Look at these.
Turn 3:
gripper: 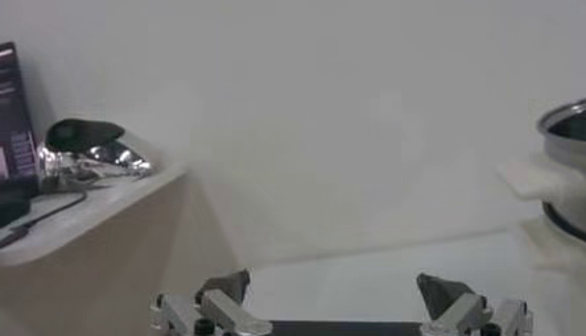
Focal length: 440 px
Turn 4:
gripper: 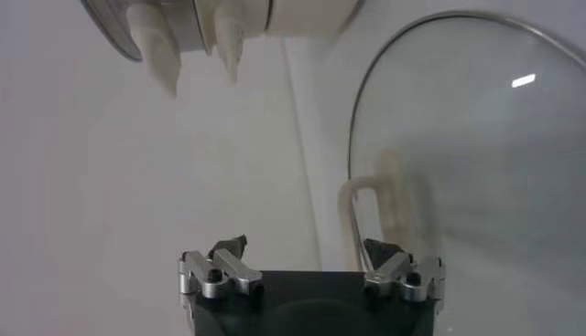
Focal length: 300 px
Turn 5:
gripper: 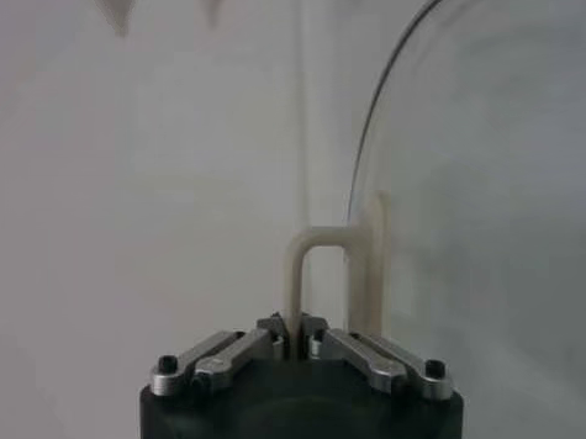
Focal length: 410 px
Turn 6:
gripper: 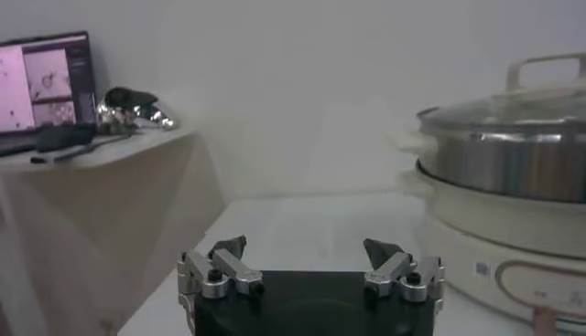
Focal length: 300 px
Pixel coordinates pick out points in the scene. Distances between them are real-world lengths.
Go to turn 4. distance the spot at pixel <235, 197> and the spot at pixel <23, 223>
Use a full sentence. The direct distance between the spot at pixel <235, 197> and the spot at pixel <23, 223> works out to 37.1 cm.
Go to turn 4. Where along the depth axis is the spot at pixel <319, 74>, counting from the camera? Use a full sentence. The estimated depth of the spot at pixel <319, 74> from the camera is 43.7 cm.
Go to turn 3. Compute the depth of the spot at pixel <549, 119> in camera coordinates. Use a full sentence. The depth of the spot at pixel <549, 119> is 39.1 cm.
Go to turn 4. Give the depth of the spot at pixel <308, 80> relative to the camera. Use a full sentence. The estimated depth of the spot at pixel <308, 80> from the camera is 48.6 cm.
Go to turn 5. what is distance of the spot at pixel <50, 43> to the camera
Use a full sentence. The camera's distance to the spot at pixel <50, 43> comes out to 51.8 cm.
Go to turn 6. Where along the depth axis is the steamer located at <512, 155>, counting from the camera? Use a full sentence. The estimated depth of the steamer located at <512, 155> from the camera is 28.2 cm.
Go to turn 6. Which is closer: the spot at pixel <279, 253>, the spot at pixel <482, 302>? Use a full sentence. Out of the spot at pixel <279, 253> and the spot at pixel <482, 302>, closest to the camera is the spot at pixel <482, 302>.
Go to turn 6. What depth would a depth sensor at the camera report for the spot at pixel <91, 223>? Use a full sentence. Seen from the camera, the spot at pixel <91, 223> lies at a depth of 90.6 cm.
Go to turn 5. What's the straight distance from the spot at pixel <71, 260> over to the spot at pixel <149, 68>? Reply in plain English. Straight-line distance, the spot at pixel <71, 260> to the spot at pixel <149, 68>: 27.7 cm.
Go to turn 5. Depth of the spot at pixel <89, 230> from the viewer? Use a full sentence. The spot at pixel <89, 230> is at a depth of 53.5 cm.
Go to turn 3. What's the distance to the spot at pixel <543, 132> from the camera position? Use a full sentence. From where the picture was taken, the spot at pixel <543, 132> is about 34.0 cm away.
